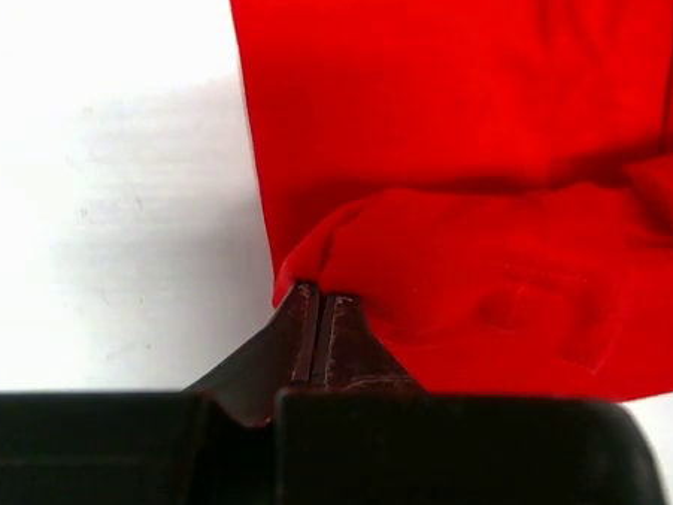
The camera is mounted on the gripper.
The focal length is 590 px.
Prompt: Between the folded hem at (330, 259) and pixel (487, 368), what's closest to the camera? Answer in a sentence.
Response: Weighing the folded hem at (330, 259) against pixel (487, 368) for camera distance, the nearer is the folded hem at (330, 259).

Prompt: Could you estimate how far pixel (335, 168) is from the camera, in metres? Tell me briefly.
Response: Pixel (335, 168) sits 0.203 metres from the camera.

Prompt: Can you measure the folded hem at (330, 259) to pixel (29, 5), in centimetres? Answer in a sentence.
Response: The actual distance between the folded hem at (330, 259) and pixel (29, 5) is close to 11.9 centimetres.

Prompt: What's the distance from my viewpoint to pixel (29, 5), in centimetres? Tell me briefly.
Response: Pixel (29, 5) sits 17.5 centimetres from the camera.

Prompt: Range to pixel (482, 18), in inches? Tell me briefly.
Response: Looking through the camera, pixel (482, 18) is about 7.7 inches away.

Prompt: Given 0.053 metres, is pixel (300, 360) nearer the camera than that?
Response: no

